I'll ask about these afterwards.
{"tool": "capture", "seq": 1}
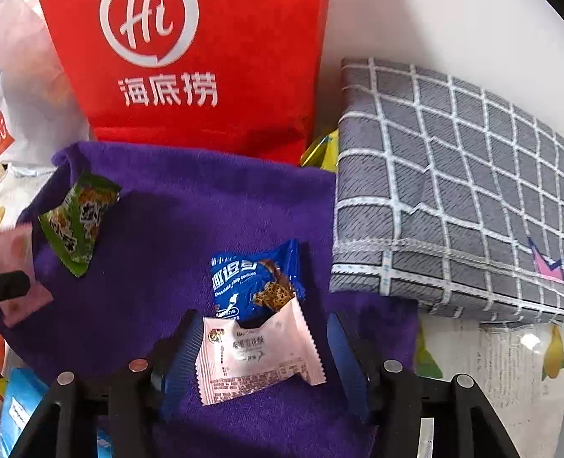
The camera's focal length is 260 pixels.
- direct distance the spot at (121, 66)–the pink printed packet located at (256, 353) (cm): 22.7
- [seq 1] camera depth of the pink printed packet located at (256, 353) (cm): 13.0
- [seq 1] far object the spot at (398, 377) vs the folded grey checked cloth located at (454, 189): folded grey checked cloth located at (454, 189)
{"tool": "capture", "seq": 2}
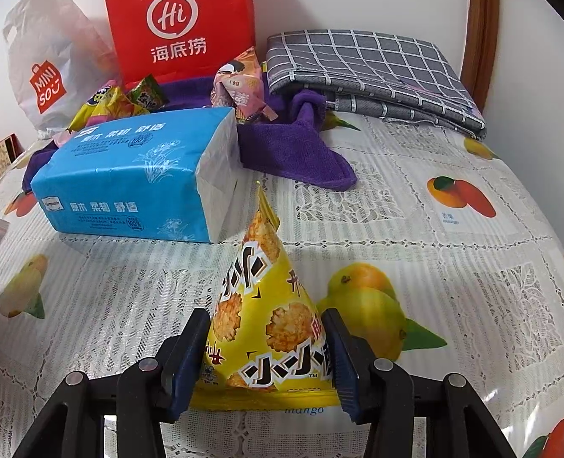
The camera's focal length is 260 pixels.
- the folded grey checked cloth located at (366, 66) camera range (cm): 32.7
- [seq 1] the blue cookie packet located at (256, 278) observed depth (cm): 16.0
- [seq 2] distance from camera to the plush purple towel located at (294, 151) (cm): 19.5
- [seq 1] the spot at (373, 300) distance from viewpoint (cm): 14.7
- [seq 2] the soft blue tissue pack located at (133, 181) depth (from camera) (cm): 12.6
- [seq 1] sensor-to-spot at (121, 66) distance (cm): 14.6
